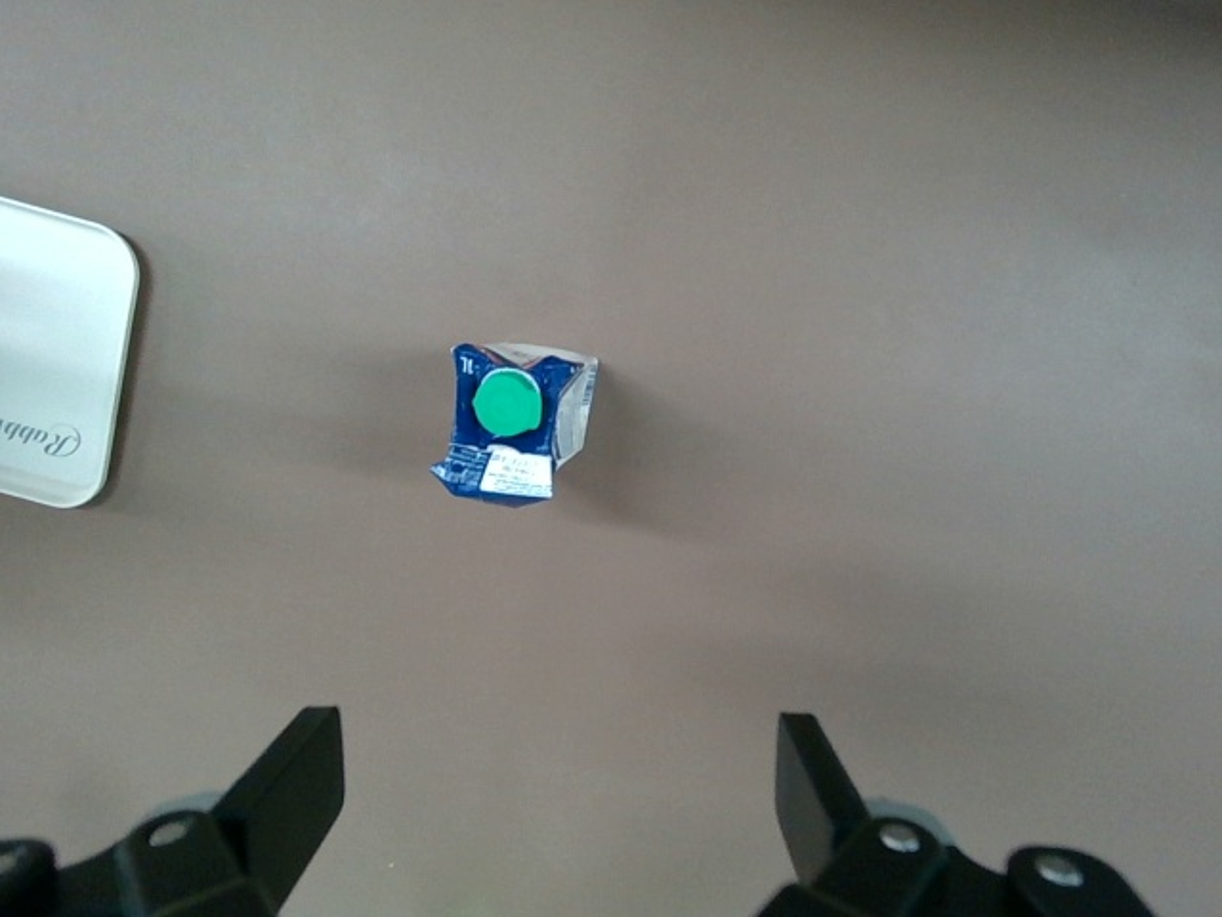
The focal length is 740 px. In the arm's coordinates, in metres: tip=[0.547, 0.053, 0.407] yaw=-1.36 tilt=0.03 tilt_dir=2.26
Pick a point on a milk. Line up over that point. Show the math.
Milk: at (512, 426)
Where the gripper would land: (612, 469)
Offset right in the picture ≈ -0.044 m
Offset up in the picture ≈ 0.050 m
Picture right, in the arm's axes = (cos(yaw), sin(yaw)) = (cos(-1.36), sin(-1.36)) = (0.209, -0.978)
Picture up, in the arm's axes = (-sin(yaw), cos(yaw)) = (0.978, 0.209)
Move = offset right * picture right + offset up * picture up = -0.044 * (0.209, -0.978) + 0.050 * (0.978, 0.209) = (0.040, 0.053) m
New position = tip + move = (0.547, 0.053) + (0.040, 0.053) = (0.587, 0.106) m
Length of the move = sqrt(0.040^2 + 0.053^2) = 0.066 m
Lined up to begin with (within 0.02 m)? 0.066 >= 0.02, so no
